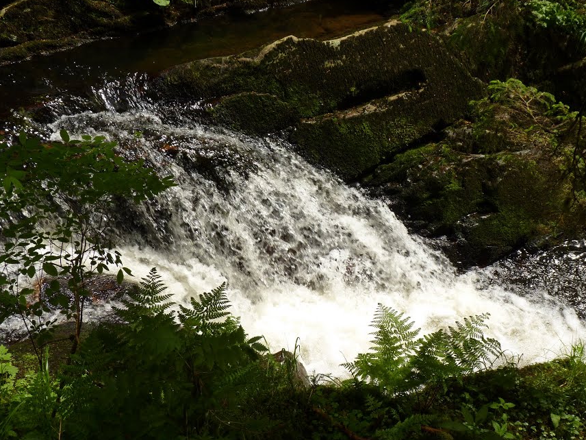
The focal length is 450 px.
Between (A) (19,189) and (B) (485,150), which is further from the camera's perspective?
(B) (485,150)

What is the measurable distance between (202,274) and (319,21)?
6.26 meters

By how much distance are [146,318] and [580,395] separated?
2.93m

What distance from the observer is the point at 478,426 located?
8.28ft

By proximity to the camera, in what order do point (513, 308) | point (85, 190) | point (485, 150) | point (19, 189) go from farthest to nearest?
1. point (485, 150)
2. point (513, 308)
3. point (85, 190)
4. point (19, 189)

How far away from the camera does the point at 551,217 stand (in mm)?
5816

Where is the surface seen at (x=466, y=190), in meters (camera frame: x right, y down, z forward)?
(2.31, -0.40, 6.00)

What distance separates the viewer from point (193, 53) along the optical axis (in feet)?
25.9

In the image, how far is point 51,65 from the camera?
7.49 meters

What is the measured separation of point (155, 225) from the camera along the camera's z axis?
519cm

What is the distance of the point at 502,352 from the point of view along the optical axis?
2.92m

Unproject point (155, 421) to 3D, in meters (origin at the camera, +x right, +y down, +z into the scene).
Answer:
(-0.52, 0.75, 1.70)

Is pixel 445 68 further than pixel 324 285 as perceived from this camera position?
Yes

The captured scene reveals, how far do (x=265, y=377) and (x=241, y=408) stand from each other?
219mm

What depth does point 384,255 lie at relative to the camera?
18.7 feet

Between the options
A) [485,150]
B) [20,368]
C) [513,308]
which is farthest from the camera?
[485,150]

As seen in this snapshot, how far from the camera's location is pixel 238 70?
245 inches

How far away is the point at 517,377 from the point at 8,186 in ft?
10.9

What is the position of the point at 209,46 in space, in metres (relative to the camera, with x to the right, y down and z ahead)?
(-1.48, -3.08, 8.13)

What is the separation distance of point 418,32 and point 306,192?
2.90 metres

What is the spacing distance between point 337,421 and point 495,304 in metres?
3.51

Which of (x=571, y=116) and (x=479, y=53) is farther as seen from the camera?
(x=479, y=53)

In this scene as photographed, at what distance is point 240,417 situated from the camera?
7.49 feet
